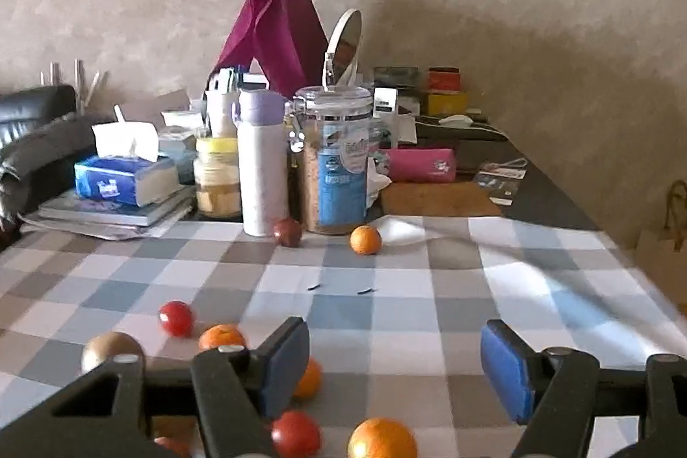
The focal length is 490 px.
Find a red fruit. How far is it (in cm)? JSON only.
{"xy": [294, 432], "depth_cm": 29.0}
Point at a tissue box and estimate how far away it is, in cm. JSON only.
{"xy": [131, 180], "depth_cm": 66.3}
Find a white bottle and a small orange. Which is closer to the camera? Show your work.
White bottle: pixel (261, 110), depth ≈ 59.6 cm
Small orange: pixel (380, 438), depth ≈ 27.9 cm
Comparison: 27.9 < 59.6
Answer: small orange
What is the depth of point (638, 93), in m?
1.731
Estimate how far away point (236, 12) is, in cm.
163.4
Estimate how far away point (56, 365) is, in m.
0.350
